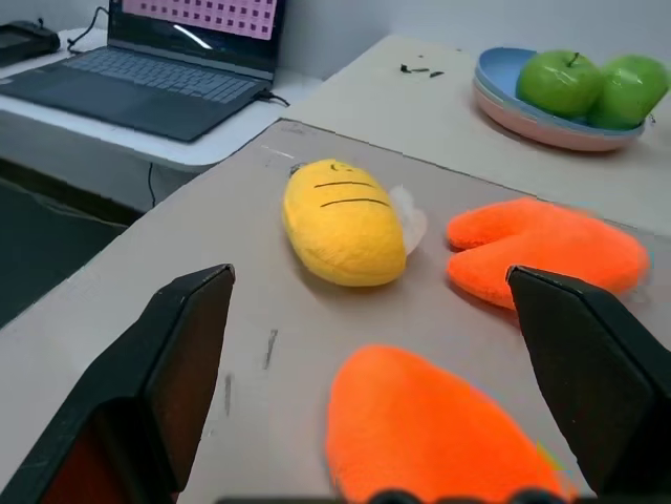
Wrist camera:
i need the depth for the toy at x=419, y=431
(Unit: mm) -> Its depth is about 155 millimeters.
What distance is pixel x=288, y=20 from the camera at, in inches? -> Roughly 27.9 inches.
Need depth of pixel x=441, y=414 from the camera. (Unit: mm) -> The camera is 161 millimeters from pixel x=441, y=414.
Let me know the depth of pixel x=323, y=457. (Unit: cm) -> Somewhere near 16.9 centimeters.
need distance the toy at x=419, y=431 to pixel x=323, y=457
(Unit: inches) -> Straight line: 1.7 inches.
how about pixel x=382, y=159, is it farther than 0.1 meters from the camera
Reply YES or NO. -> YES.
